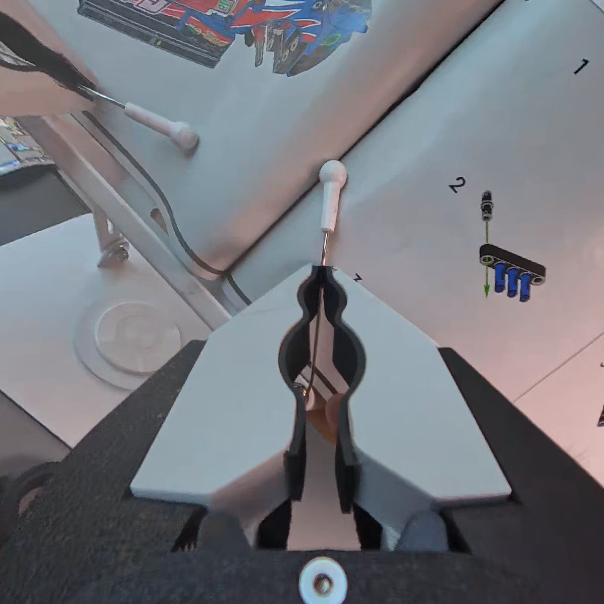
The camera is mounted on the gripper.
Question: Tell me the distance from the viewpoint to the point at 380,404. (in millimetres) No need to be exact. Say it as you would aloud.
Answer: Seventy-eight millimetres.

Question: Tell me the distance from the viewpoint to the booklet near 519,138. (in millimetres) No need to be exact. Say it as you would aloud.
Answer: One hundred thirty-five millimetres.

Question: Tell me the distance from the viewpoint to the point at 356,24. (in millimetres) No need to be exact. Say it as you would aloud.
Answer: One hundred thirty-seven millimetres.

Question: Tell me the distance from the viewpoint to the point at 603,98. (in millimetres) No need to be exact. Say it as you would aloud.
Answer: One hundred twenty-eight millimetres.

Question: Tell me the distance from the viewpoint to the point at 139,186. (in millimetres) No need to be exact. Say it as you would aloud.
Answer: One hundred seventy-three millimetres.

Question: Tell me the distance from the viewpoint to the point at 357,319. (in millimetres) No need to be exact. Say it as you would aloud.
Answer: One hundred three millimetres.

